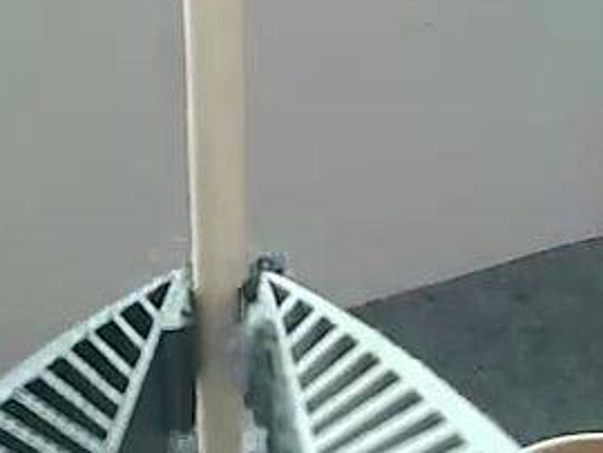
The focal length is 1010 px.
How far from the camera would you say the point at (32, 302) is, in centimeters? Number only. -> 43.8
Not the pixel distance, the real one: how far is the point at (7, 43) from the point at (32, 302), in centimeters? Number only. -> 12.8
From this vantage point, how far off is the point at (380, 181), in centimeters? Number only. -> 47.9
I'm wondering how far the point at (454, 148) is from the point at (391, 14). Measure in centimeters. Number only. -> 9.0
